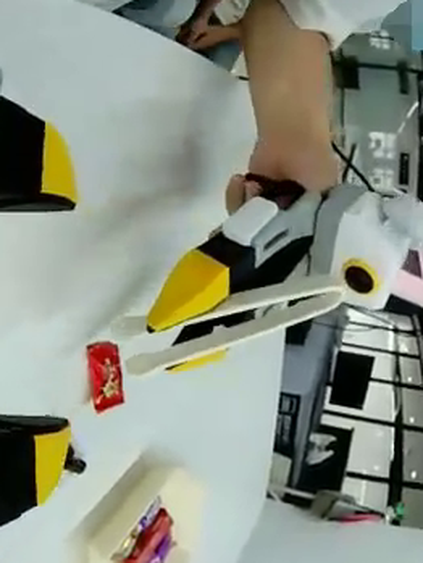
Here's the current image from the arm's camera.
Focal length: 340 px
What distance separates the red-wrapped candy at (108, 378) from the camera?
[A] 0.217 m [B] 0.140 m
[A] 0.217 m
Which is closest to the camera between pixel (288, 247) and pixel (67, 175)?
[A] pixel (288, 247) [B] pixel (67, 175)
[B] pixel (67, 175)
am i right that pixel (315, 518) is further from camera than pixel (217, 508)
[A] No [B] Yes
[B] Yes
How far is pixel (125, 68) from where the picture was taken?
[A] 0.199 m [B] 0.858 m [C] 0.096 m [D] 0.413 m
[A] 0.199 m
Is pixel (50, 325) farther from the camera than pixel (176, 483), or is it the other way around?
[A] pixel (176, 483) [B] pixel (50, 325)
[A] pixel (176, 483)
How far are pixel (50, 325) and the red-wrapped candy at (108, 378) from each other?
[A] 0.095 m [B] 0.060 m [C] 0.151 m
[B] 0.060 m
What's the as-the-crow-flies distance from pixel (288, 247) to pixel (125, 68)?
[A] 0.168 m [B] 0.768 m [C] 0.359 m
[A] 0.168 m
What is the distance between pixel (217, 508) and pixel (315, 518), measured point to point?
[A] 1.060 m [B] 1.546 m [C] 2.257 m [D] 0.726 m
[C] 2.257 m
